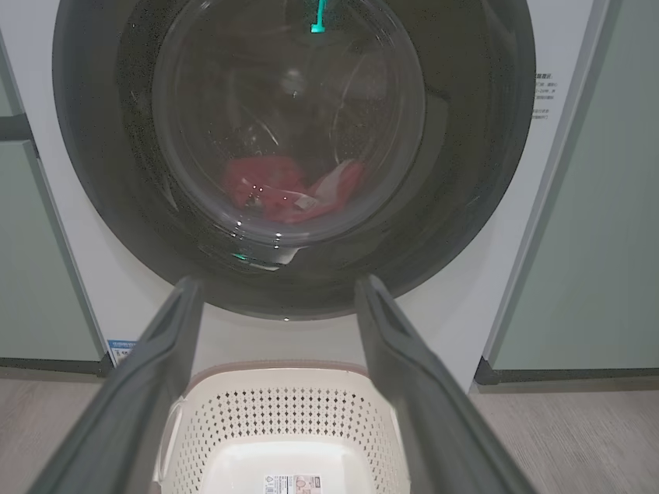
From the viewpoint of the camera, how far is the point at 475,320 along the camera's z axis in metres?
0.61

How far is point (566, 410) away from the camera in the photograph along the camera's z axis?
73.2 cm

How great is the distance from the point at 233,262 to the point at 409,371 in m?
0.46

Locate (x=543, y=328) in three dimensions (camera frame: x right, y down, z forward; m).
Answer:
(0.346, 0.133, 0.644)

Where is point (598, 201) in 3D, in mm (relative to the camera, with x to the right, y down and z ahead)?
(354, -60, 534)

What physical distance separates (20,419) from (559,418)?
1.00 m

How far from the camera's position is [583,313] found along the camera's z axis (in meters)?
0.63

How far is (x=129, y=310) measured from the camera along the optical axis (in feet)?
1.88

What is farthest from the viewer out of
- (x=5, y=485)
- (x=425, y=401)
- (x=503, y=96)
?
(x=5, y=485)

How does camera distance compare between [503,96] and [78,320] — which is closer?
[503,96]

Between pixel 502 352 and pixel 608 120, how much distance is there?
1.239ft

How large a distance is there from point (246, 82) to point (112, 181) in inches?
7.97

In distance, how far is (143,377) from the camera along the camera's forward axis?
7.4 cm

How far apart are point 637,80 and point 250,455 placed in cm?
73.0

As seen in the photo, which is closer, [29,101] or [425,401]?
[425,401]

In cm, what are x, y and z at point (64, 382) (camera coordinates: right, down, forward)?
(-54.8, 28.0, 71.7)

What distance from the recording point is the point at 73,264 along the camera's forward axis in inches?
21.20

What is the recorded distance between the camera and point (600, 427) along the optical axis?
2.300ft

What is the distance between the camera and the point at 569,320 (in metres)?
0.64

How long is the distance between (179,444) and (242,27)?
533mm

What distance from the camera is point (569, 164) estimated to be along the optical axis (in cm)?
50.6

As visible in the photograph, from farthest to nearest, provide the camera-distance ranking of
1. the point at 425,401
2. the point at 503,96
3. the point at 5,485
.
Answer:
1. the point at 5,485
2. the point at 503,96
3. the point at 425,401
